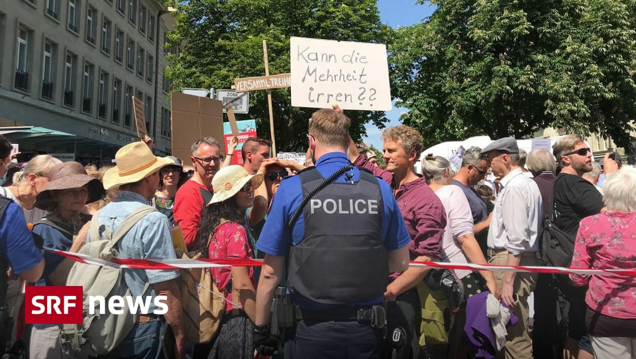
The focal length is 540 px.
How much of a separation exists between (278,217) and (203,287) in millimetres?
913

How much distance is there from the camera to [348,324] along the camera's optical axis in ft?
8.58

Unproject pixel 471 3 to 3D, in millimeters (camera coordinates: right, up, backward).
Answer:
(6526, 7470, -23000)

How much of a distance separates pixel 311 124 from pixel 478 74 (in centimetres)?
2020

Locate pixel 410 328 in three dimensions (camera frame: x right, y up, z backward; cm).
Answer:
(61, -98, -356)

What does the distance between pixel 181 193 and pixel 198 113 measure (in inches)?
126

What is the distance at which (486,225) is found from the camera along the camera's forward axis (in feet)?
16.6

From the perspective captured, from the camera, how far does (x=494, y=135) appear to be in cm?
2333

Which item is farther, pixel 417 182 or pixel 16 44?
pixel 16 44

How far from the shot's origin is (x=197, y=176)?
4512mm

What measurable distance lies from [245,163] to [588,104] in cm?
2005

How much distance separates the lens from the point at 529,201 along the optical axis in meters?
4.17

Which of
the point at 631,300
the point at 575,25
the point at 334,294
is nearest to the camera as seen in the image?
the point at 334,294

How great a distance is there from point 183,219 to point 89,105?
2901cm

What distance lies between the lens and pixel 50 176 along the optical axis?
3943mm

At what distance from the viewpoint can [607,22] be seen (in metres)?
21.2

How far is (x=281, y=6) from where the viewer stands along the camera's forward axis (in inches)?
1105

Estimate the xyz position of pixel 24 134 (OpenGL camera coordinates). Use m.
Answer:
(-9.66, 1.48, -17.81)

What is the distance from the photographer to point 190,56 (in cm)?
2836

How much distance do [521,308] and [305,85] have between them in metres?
2.74

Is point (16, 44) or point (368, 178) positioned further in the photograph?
point (16, 44)

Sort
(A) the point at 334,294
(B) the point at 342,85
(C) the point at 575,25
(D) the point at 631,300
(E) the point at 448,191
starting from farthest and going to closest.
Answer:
(C) the point at 575,25, (B) the point at 342,85, (E) the point at 448,191, (D) the point at 631,300, (A) the point at 334,294

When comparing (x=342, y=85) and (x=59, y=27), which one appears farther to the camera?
(x=59, y=27)
